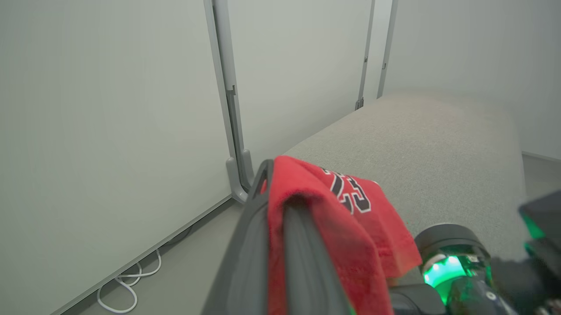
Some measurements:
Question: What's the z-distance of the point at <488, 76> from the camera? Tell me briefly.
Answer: 98.3 cm or so.

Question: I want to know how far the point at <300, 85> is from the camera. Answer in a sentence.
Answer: Its depth is about 100.1 cm.

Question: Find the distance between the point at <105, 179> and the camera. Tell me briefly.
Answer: Approximately 52.1 cm.

